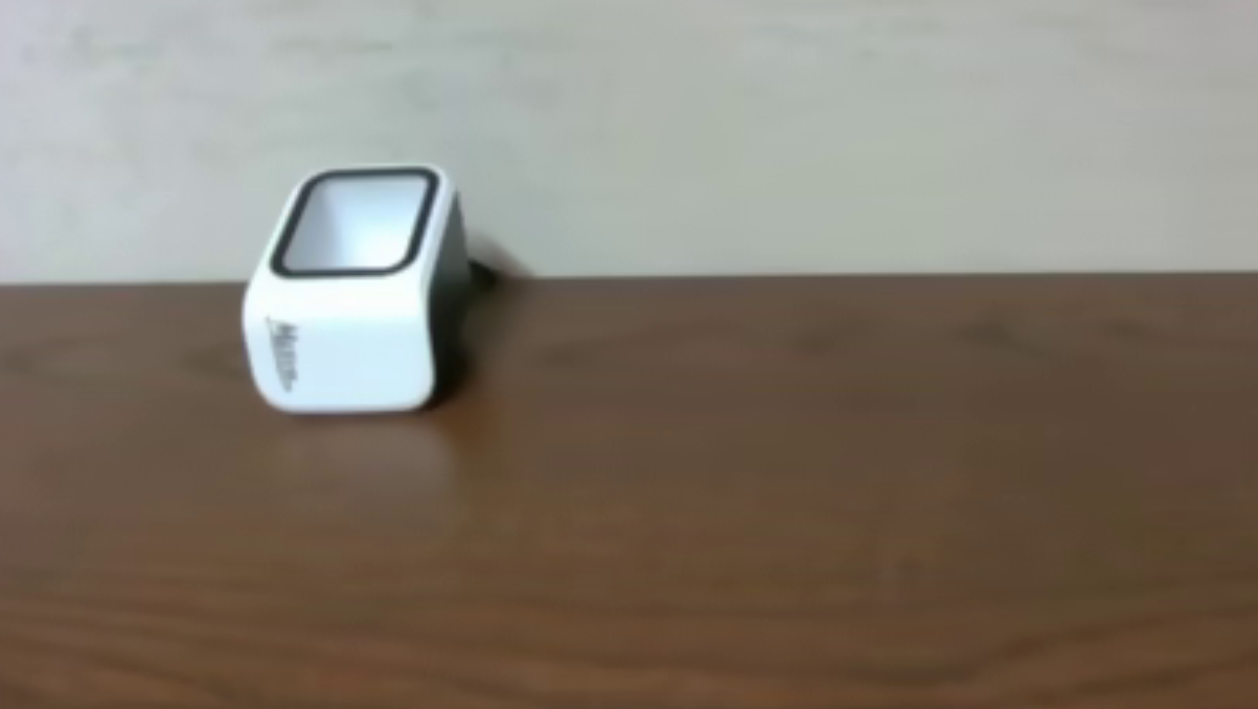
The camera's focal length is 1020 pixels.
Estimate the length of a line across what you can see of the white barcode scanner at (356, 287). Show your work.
Real size: about 12.5 cm
Edge pixels: (356, 167), (356, 412)
Size in pixels = 412 - 167 = 245 px
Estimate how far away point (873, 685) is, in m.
0.328
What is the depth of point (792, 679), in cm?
33.3
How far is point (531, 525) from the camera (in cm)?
41.0
